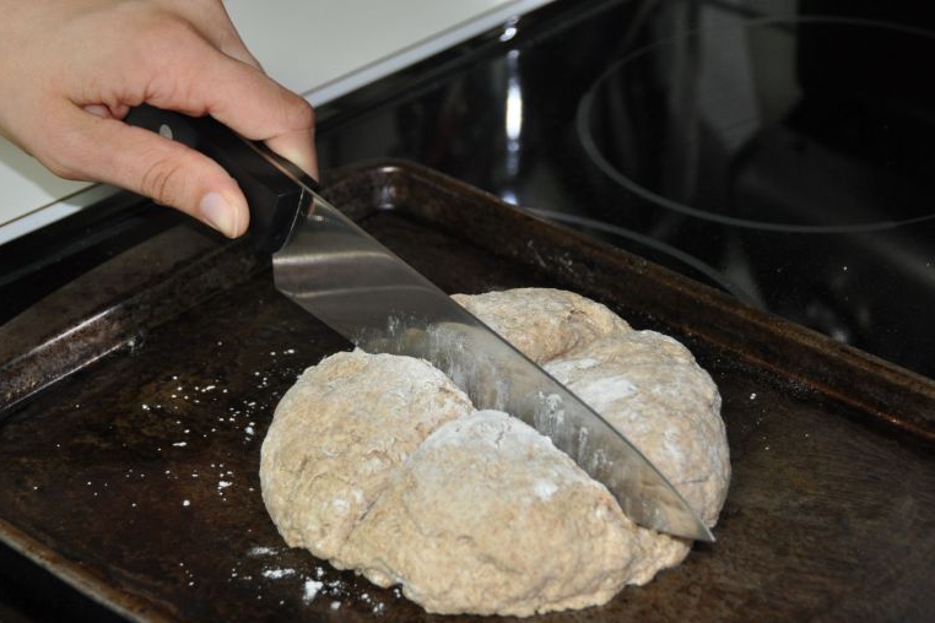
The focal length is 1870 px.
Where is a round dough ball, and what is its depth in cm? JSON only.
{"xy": [492, 469], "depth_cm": 71.7}
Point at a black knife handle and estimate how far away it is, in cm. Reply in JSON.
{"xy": [244, 168], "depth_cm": 78.3}
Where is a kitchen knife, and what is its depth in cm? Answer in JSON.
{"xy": [416, 317], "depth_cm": 78.7}
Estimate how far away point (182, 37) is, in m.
0.802
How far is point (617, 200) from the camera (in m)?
0.929
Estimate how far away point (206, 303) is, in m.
0.865
